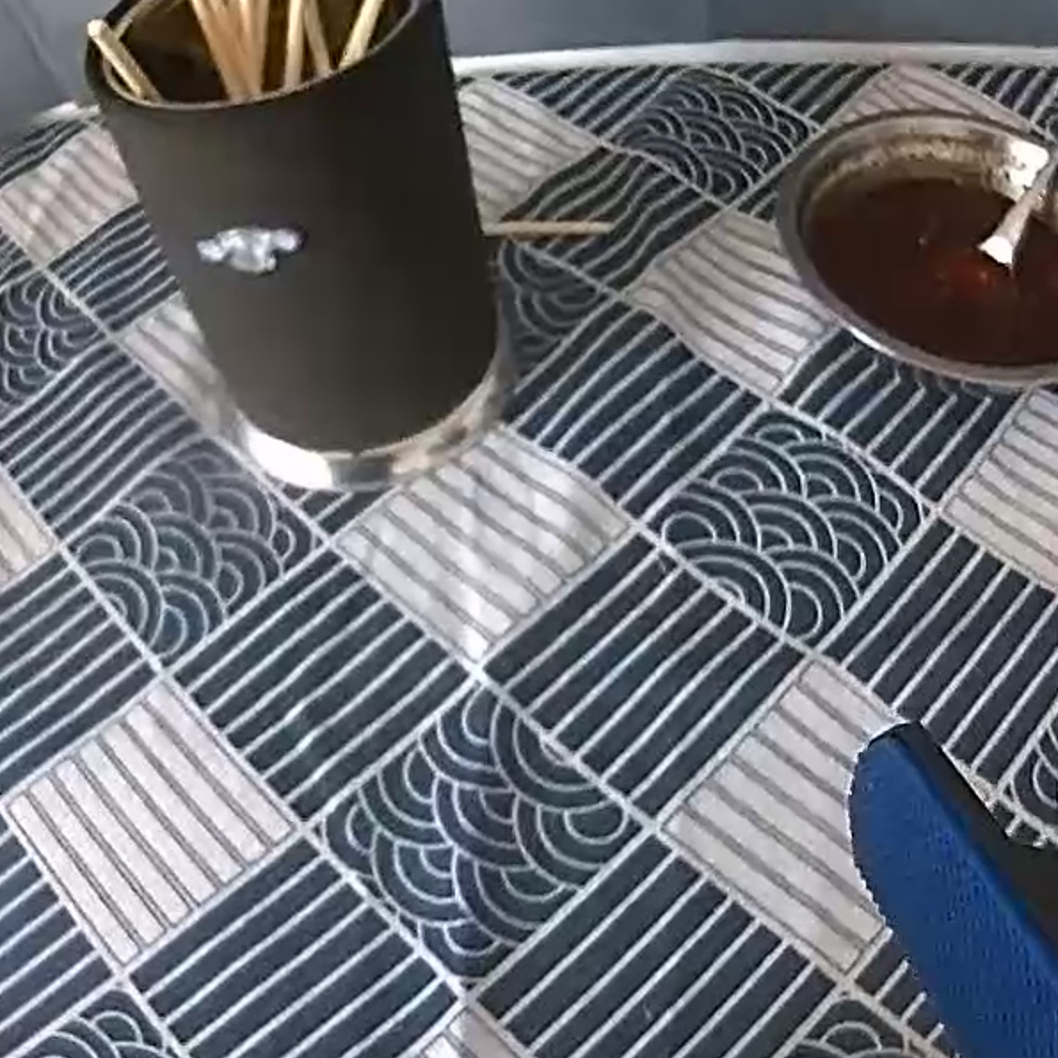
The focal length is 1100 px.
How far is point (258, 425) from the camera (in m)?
0.394
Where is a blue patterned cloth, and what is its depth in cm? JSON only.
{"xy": [415, 1021], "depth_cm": 27.7}
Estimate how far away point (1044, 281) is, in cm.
37.0
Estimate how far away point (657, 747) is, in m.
0.314
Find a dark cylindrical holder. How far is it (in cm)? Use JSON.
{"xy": [315, 217], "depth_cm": 30.3}
